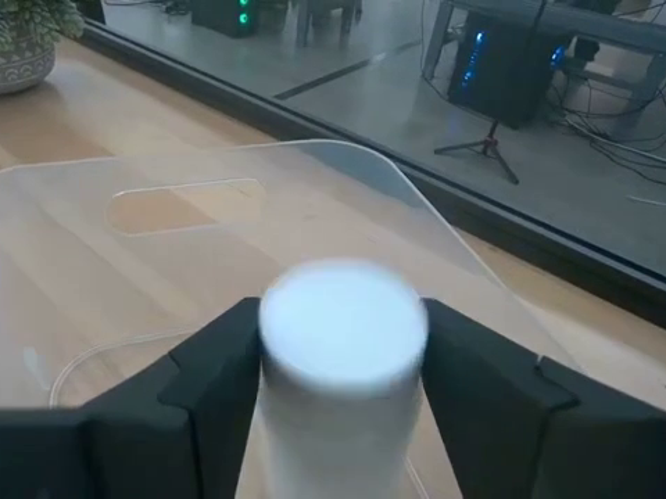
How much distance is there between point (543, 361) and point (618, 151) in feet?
9.775

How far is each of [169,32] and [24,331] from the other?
3610 millimetres

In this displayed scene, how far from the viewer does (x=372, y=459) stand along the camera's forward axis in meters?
0.098

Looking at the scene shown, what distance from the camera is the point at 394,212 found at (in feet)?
0.922

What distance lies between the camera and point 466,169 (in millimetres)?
2200

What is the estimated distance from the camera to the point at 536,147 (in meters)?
2.482

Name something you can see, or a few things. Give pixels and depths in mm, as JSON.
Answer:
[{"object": "white bottle cap", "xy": [343, 319], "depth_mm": 92}]

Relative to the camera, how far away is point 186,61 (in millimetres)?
378

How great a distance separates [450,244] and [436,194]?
0.120ft

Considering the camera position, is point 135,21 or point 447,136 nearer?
point 447,136

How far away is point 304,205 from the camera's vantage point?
0.900 ft

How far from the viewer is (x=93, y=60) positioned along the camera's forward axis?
40.8cm

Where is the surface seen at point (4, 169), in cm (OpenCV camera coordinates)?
(-20.2, -4.9, 26.1)

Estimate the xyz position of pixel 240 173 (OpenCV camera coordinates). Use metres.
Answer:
(-0.061, -0.050, 0.293)

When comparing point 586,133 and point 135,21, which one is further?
point 135,21

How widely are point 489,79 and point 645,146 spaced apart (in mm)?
943

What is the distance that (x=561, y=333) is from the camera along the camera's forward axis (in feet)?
0.732

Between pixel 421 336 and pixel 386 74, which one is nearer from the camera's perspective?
pixel 421 336
